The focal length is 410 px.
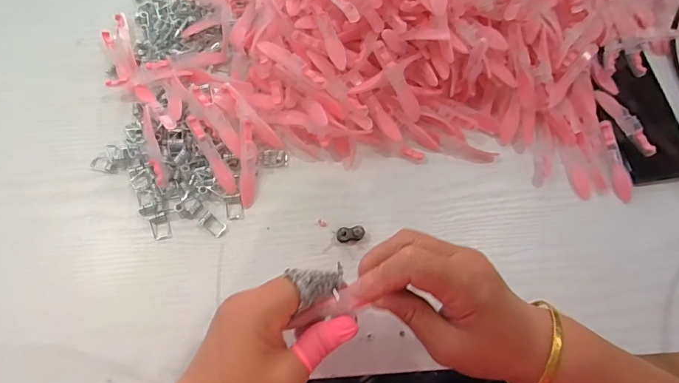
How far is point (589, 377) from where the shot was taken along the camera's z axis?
9.86 inches

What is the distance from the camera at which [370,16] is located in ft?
1.25

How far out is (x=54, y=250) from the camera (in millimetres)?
358

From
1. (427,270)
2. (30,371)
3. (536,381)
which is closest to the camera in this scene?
(427,270)

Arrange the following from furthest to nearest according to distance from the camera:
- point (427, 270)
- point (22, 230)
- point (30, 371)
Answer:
point (22, 230) > point (30, 371) > point (427, 270)

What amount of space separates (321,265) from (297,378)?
0.410 feet

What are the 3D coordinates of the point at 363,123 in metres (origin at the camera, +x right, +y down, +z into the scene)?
(0.021, -0.061, 0.368)

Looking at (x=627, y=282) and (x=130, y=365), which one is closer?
(x=130, y=365)

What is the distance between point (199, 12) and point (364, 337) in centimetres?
36.6

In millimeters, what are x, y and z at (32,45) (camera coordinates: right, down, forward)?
(-329, -156, 444)

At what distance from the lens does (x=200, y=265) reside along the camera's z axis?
34.8cm

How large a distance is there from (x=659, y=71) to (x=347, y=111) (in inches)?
13.93

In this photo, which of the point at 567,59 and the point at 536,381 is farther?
the point at 567,59

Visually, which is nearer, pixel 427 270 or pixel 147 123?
pixel 427 270

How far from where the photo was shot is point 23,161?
0.39 meters

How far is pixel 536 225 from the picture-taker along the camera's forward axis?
37.4 centimetres

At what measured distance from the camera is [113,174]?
380mm

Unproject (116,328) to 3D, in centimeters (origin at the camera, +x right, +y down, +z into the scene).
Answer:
(-18.1, 11.1, 33.3)

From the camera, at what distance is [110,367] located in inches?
12.61

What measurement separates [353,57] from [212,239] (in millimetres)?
209

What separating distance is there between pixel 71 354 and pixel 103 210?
120 mm

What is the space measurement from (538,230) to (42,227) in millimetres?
443

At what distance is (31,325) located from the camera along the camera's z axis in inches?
13.17
